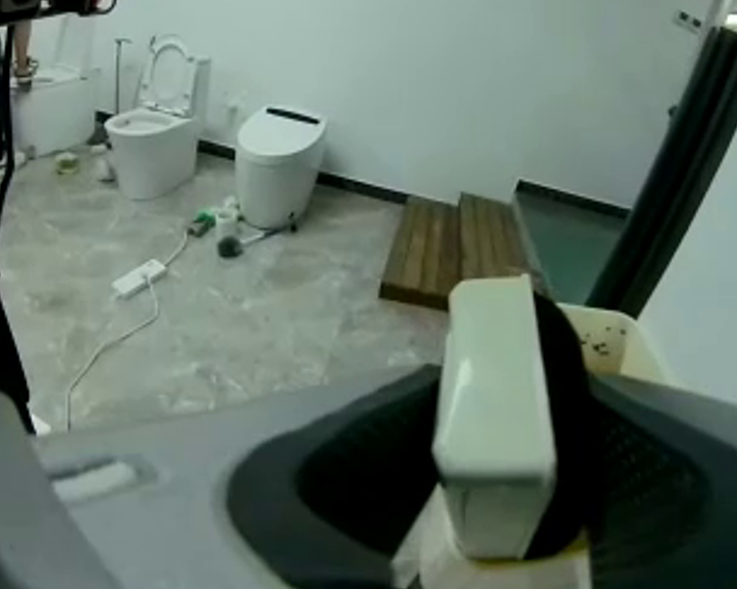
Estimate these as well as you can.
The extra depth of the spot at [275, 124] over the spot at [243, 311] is 33 centimeters.
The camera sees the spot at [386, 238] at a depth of 209 centimeters.
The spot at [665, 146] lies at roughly 13 centimeters from the camera.
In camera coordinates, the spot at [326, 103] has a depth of 217 centimeters.
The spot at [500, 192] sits 224 centimeters from the camera.
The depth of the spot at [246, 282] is 166 centimeters.
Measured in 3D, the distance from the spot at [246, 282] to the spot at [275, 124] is 83 centimeters.
